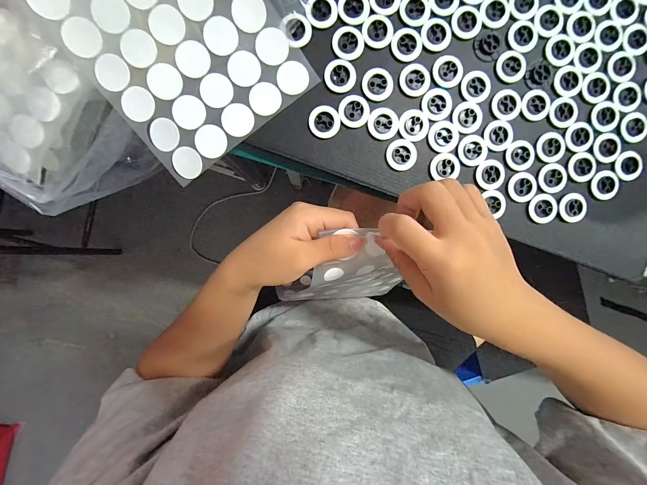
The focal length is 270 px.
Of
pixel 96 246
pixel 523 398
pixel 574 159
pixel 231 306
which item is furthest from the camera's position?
pixel 96 246

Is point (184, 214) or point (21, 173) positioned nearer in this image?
point (21, 173)

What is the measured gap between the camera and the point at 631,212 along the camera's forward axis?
0.907 feet

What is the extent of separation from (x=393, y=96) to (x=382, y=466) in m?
0.294

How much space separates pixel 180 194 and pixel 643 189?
3.682 ft

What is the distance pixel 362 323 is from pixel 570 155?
298 millimetres

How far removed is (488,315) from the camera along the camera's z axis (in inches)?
7.24

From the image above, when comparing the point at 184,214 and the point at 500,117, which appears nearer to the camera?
the point at 500,117

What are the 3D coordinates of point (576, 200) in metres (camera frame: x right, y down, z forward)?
(0.249, -0.041, 0.268)

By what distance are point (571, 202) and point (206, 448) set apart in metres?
0.374

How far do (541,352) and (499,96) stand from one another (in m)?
0.226

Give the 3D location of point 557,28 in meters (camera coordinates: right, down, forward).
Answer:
(0.221, -0.202, 0.258)

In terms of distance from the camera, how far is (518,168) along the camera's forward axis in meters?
0.265

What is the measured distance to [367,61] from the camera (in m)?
0.248

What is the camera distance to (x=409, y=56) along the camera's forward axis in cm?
24.9

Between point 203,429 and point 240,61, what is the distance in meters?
0.291

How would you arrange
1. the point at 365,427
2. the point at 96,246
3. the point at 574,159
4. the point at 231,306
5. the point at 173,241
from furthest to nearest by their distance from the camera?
the point at 173,241 > the point at 96,246 > the point at 574,159 > the point at 231,306 > the point at 365,427

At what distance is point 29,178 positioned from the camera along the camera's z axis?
10.32 inches

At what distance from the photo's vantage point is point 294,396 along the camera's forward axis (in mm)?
201

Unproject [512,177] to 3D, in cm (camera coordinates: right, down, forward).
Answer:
(18.3, -6.3, 26.5)

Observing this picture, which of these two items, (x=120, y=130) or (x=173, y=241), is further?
(x=173, y=241)

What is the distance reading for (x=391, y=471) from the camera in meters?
0.180

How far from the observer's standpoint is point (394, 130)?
0.832ft
